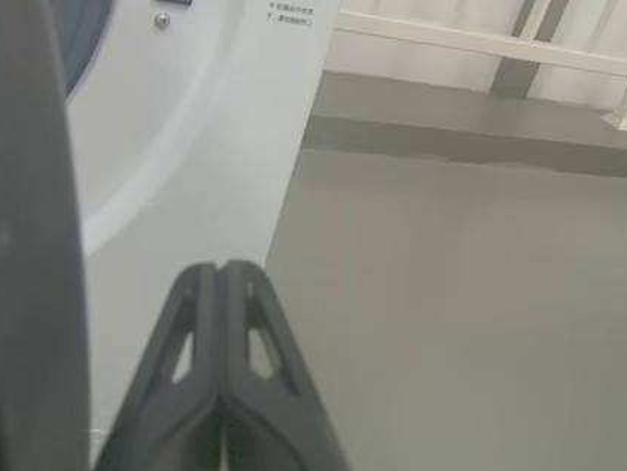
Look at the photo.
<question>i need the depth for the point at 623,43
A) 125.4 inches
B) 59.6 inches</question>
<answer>B</answer>
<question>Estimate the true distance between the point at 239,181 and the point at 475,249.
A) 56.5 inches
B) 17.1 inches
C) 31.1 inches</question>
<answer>C</answer>
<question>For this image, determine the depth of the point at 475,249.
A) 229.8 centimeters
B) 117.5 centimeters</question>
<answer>B</answer>
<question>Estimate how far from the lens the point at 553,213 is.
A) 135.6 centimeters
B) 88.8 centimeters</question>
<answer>A</answer>
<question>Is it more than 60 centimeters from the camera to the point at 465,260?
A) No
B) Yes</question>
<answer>B</answer>
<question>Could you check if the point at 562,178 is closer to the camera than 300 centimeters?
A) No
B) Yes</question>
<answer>B</answer>
